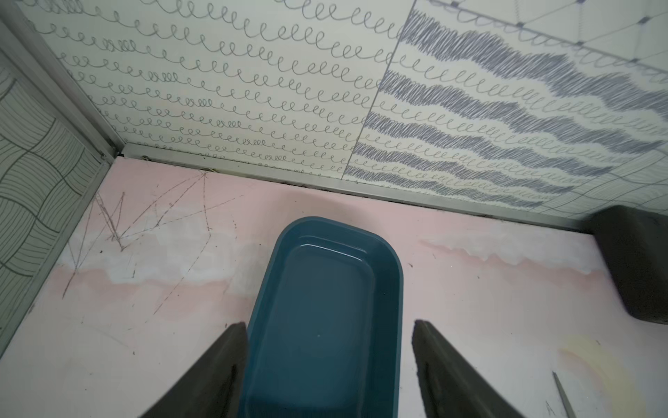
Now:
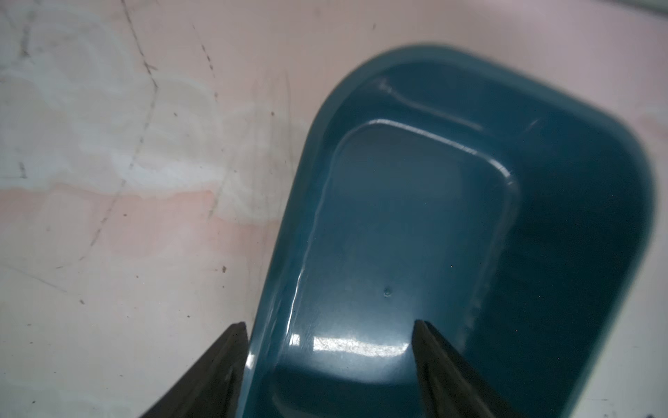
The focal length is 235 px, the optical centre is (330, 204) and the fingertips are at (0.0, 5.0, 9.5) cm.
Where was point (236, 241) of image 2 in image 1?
[235, 308]
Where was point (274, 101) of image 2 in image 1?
[261, 239]
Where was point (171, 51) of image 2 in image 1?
[219, 222]
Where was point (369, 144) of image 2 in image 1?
[304, 255]
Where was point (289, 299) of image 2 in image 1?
[262, 343]
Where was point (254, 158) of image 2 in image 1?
[249, 264]
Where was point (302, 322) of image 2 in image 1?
[268, 361]
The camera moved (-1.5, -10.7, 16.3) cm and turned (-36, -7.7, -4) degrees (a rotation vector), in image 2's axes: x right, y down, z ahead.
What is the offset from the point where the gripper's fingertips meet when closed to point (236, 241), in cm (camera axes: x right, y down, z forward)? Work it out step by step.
In image 1: (235, 308)
Lens distortion: small, but non-square pixels can throw off triangulation
Depth by eye ≈ 15.5 cm
Right of the camera = (x - centre x) · depth / focal length = (236 - 330) · 15.5 / 235 = -6.2 cm
Down from the camera = (y - centre y) · depth / focal length = (241 - 204) · 15.5 / 235 = 2.4 cm
From the fingertips = (right, down, depth) - fingertips = (-6.2, 2.4, 15.5) - (0.0, 5.0, 9.5) = (-6.2, -2.6, 6.0) cm
Between the fingers? no
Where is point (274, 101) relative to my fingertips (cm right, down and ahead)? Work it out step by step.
In image 1: (261, 239)
Lens distortion: small, but non-square pixels can throw off triangulation
Depth by eye ≈ 14.2 cm
Right of the camera ≈ -3.4 cm
Down from the camera ≈ -5.8 cm
From the fingertips = (right, down, depth) - fingertips = (-3.4, -5.8, 14.2) - (0.0, 5.0, 9.5) = (-3.4, -10.8, 4.7) cm
Between the fingers? no
